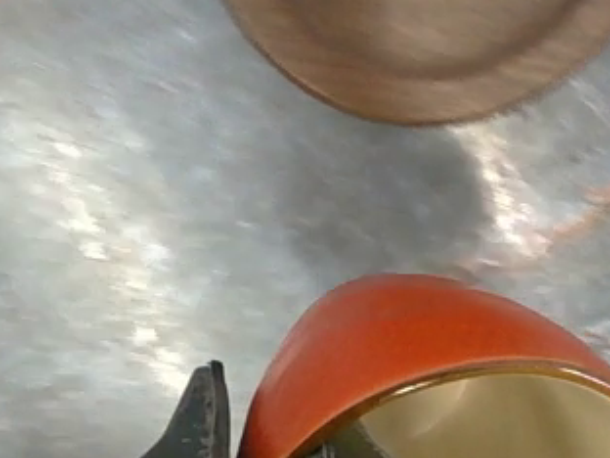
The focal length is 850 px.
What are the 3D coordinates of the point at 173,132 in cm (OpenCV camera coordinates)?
(-2.8, -2.0, 18.3)

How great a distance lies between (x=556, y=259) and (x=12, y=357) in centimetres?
12.9

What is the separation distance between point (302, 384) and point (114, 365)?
0.097 m

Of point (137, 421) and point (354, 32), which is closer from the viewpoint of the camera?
point (354, 32)

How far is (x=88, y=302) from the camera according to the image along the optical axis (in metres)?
0.196

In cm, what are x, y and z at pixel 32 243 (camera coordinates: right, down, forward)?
(-6.2, 0.4, 19.2)

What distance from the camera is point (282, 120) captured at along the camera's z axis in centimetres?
18.2

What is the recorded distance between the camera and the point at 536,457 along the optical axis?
137 mm

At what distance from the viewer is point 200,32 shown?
17.7cm

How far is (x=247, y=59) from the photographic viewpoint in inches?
7.03

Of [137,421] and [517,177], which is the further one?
[137,421]

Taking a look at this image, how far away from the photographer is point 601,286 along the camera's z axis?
0.192 m

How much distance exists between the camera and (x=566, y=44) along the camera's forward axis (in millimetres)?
169

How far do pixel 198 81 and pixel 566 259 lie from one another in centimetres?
8.9

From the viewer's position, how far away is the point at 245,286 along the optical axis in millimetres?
194

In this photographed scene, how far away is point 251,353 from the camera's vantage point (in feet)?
0.652

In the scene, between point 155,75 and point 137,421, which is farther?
point 137,421

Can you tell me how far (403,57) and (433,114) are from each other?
13mm

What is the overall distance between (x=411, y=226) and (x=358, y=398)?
3.52 inches

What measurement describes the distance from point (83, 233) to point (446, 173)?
0.269 feet

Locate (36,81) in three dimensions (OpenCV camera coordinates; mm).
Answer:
(-57, -31, 181)
